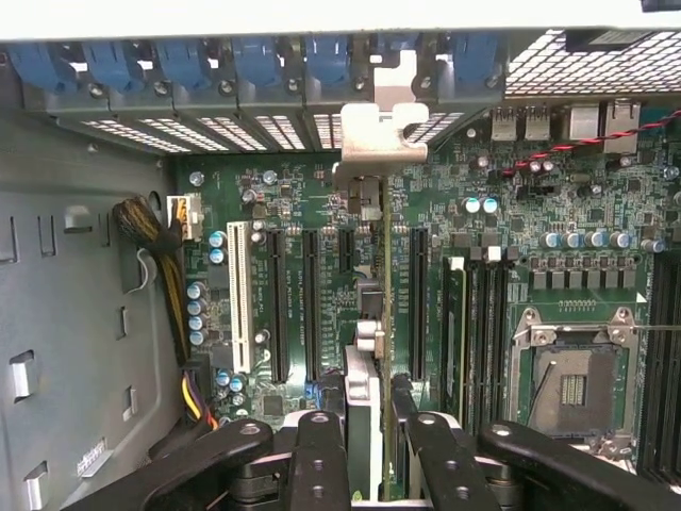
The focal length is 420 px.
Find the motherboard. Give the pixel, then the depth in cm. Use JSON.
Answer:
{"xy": [553, 267], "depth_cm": 24.3}

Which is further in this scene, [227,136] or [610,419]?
[610,419]

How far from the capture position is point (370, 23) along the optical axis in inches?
3.45

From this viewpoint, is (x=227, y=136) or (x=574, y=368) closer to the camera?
(x=227, y=136)

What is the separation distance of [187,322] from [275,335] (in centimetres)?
5.3

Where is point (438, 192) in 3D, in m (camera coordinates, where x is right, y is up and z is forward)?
(0.057, 0.039, 0.239)

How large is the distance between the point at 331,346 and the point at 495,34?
183mm

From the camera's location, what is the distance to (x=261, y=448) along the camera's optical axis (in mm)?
95

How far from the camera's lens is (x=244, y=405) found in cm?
25.3

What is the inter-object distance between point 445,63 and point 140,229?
5.22 inches

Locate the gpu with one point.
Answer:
(367, 320)

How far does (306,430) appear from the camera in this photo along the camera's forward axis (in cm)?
10.1

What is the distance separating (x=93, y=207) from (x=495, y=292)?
0.208m

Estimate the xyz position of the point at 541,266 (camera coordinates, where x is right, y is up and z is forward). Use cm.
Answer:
(11.8, -0.3, 24.3)

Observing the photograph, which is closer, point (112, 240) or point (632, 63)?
point (632, 63)

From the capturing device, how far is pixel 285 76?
0.414 feet

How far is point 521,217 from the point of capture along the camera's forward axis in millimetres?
240

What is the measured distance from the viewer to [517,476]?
0.093 metres

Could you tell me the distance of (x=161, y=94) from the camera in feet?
0.421
